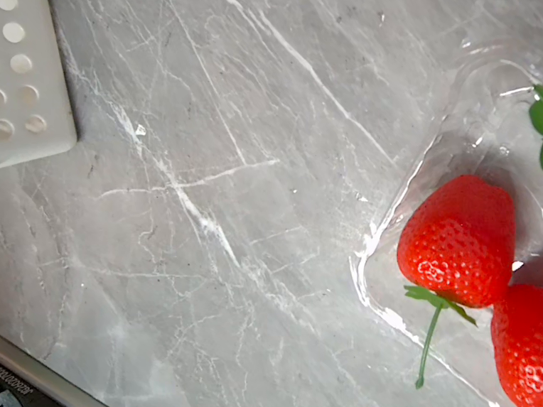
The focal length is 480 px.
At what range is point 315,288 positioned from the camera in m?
0.233

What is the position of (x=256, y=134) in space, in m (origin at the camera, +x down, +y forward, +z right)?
(-0.030, 0.232, -0.005)

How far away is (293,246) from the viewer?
23.6cm

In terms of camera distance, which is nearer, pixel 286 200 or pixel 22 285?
pixel 286 200

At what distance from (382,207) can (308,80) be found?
2.31 inches

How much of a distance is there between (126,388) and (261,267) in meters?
0.163

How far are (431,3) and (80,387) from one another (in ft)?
1.174

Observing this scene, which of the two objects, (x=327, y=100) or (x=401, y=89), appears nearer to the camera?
(x=401, y=89)

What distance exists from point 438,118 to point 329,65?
51 mm

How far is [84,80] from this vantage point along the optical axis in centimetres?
30.3

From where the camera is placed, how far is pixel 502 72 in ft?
0.495

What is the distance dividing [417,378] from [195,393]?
15.5 centimetres

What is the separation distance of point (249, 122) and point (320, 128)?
0.039 m

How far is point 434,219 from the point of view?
154 mm

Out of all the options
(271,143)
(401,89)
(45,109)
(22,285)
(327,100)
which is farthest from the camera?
(22,285)

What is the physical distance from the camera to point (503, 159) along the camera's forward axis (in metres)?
0.158

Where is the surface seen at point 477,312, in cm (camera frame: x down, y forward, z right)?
(4.2, 18.0, 8.3)

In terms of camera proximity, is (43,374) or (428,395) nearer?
(428,395)

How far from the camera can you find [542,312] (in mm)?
139

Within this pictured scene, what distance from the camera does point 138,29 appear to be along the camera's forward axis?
264 millimetres

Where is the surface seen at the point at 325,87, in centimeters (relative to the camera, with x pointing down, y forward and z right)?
(-4.5, 20.1, 2.3)

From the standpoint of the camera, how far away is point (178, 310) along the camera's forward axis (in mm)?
305

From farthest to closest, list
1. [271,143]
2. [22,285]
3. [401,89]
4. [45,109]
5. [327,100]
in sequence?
[22,285]
[45,109]
[271,143]
[327,100]
[401,89]
